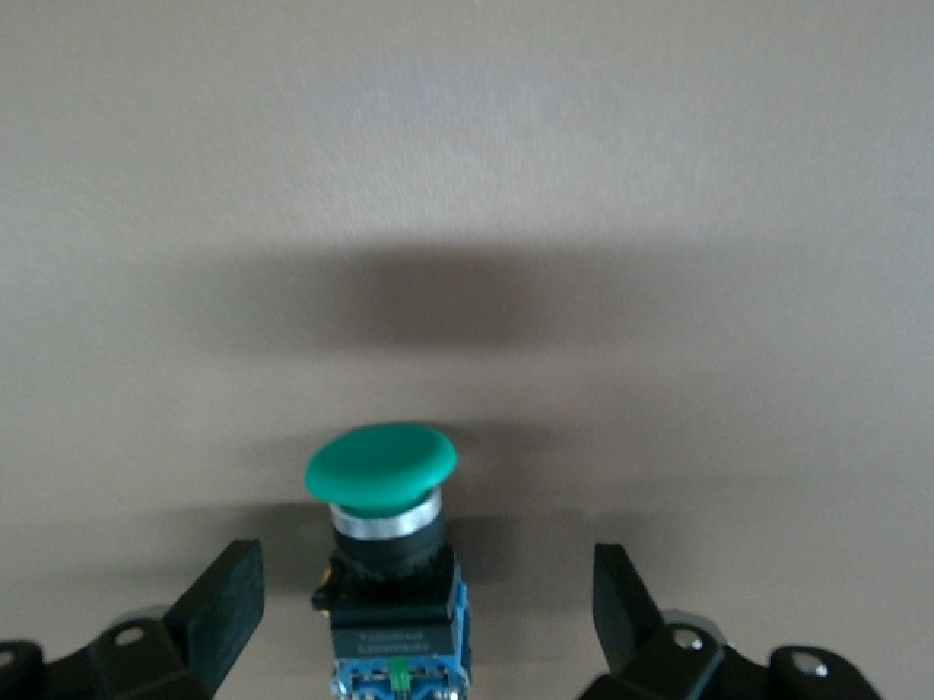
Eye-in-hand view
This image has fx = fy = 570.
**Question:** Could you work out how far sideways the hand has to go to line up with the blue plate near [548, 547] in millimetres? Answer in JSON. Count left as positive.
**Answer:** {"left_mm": null}

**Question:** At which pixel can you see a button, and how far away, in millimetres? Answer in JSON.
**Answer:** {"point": [383, 547], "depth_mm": 141}

